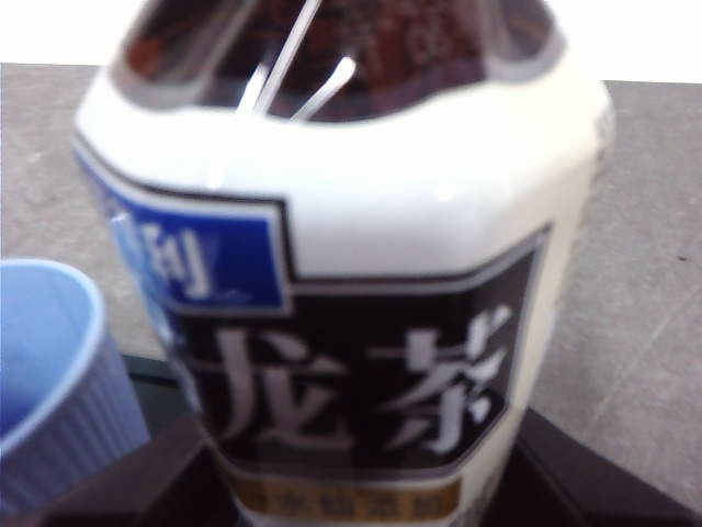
**Please report the distance between the lens and the bottle @ x=351, y=276. Give it in meters. Return JSON.**
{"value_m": 0.047}

**Estimate how far from the lens the spot at x=320, y=359 is. Give it in meters. Return JSON.**
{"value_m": 0.052}

**As seen in the photo, which lies farther from the camera: the spot at x=332, y=473 or the spot at x=11, y=397? Return JSON.**
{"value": "spot at x=11, y=397"}

**please estimate depth for the spot at x=674, y=163
Give it in meters. Return JSON.**
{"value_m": 0.380}

**Compare the spot at x=644, y=174 with the spot at x=630, y=417: which one is closer to the camera? Return JSON.**
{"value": "spot at x=630, y=417"}

**If I drew a straight line from the spot at x=644, y=174 to the bottle @ x=351, y=276, how long would it be? Give it in meters. Return JSON.**
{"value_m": 0.394}

**What's the distance from my viewpoint to the spot at x=102, y=407? Give it in meters. Return JSON.**
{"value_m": 0.121}

**How far is the spot at x=674, y=163 from the spot at x=320, y=359? Give it in meters. Return JSON.**
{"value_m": 0.418}

